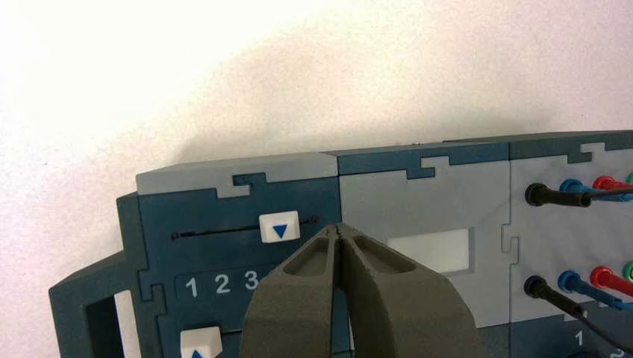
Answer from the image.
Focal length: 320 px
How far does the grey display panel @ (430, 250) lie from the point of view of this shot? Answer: 0.181 m
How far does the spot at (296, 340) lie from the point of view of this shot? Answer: 0.069 m
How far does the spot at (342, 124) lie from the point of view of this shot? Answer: 0.251 m
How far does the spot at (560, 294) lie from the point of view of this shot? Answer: 0.178 m
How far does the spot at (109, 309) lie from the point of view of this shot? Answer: 0.173 m
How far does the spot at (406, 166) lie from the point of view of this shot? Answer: 0.172 m
